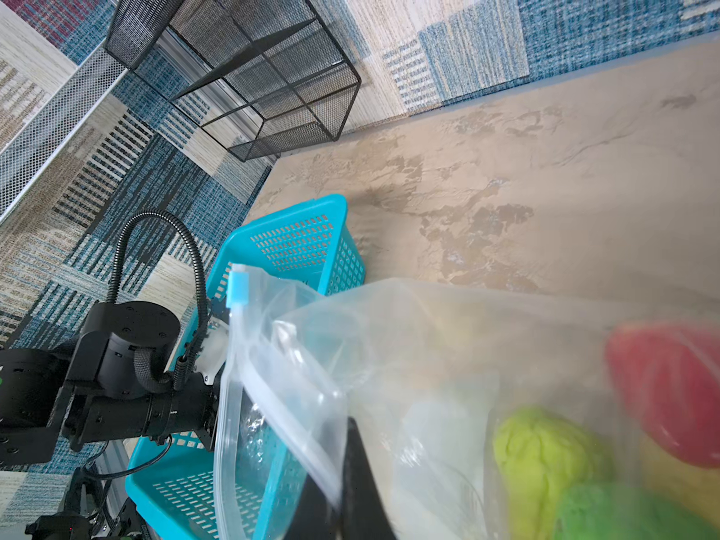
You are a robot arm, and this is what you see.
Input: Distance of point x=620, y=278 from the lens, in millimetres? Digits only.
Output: 268
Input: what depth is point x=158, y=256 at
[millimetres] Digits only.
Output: 672
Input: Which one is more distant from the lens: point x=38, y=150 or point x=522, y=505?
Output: point x=38, y=150
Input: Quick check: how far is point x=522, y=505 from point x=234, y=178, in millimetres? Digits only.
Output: 821
